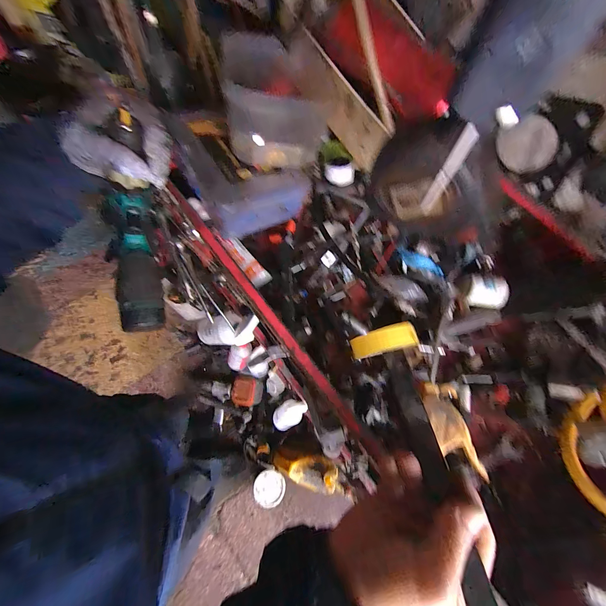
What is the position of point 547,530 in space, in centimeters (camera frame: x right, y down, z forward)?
(23.0, 21.4, 26.1)

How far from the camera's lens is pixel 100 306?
1.415 meters

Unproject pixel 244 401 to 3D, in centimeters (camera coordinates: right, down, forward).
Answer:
(-26.2, 43.9, 124.0)

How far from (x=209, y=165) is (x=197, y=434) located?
1.224 metres

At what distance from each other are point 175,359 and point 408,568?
1.340 metres

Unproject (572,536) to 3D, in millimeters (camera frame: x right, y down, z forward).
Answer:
(242, 210, 250)

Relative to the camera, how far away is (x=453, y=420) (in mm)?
278

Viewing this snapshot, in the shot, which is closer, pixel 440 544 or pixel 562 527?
pixel 440 544

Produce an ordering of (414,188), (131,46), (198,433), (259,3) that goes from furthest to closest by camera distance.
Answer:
(198,433) → (259,3) → (131,46) → (414,188)

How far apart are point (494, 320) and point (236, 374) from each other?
111.1cm

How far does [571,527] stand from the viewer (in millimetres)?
255

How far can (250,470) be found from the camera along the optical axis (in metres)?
1.141

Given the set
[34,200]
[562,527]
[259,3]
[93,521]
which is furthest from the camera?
[259,3]

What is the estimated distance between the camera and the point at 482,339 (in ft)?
1.091

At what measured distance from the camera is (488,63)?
99 mm

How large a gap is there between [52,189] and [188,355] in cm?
111.9

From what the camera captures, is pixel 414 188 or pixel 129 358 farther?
pixel 129 358

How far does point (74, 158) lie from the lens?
28.0 cm

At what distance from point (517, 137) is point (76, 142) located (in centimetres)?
46.3

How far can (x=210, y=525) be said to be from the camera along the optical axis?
1151 millimetres

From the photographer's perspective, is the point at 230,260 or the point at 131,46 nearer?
the point at 230,260

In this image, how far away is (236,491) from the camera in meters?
1.187

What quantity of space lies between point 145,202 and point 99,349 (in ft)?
4.417
